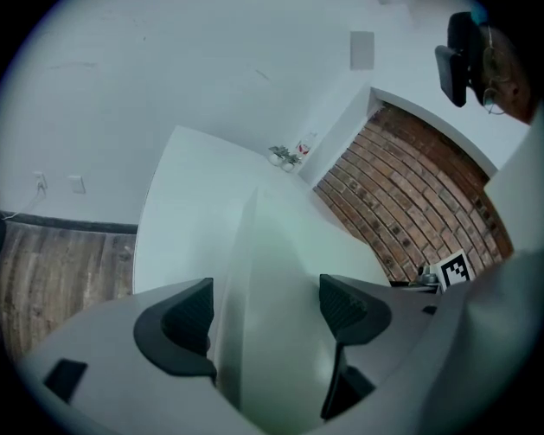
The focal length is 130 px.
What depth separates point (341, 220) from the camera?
0.70 meters

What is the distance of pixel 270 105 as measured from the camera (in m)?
0.48

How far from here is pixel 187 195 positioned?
169 millimetres

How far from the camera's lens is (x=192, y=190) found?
0.597 feet

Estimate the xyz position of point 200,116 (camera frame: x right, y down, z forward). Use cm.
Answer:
(-28.4, -40.2, 40.0)

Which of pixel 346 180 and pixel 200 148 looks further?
pixel 346 180

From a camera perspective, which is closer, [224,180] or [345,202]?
[224,180]

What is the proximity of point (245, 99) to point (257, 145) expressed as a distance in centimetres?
22.4

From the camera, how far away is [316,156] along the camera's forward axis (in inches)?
26.18

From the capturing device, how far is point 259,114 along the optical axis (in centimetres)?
49.7

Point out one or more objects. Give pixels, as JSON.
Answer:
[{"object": "pale green folder", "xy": [287, 257]}, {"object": "white wall", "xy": [167, 75]}]

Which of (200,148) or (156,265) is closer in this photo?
(156,265)

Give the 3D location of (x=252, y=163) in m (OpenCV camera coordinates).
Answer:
(-0.066, -0.178, 0.411)

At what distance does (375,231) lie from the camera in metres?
0.56

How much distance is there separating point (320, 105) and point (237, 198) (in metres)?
0.73

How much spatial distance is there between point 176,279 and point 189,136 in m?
0.40

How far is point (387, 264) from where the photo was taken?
0.50 meters

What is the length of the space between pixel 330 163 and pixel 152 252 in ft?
2.89
